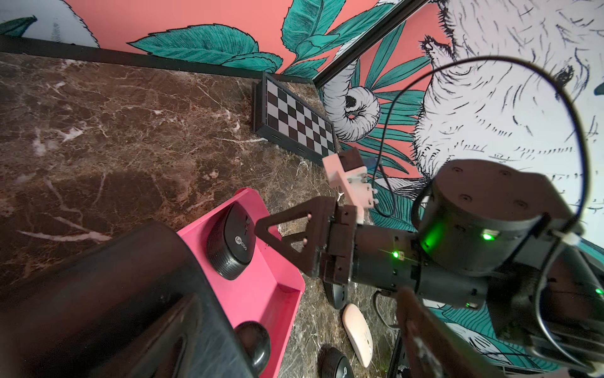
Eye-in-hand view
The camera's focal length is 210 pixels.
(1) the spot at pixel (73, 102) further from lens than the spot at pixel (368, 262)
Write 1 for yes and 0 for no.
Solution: 1
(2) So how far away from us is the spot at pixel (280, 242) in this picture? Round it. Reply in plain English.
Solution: The spot at pixel (280, 242) sits 19cm from the camera.
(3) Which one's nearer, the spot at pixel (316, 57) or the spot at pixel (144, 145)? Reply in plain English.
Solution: Between the spot at pixel (316, 57) and the spot at pixel (144, 145), the one that comes first in depth is the spot at pixel (144, 145).
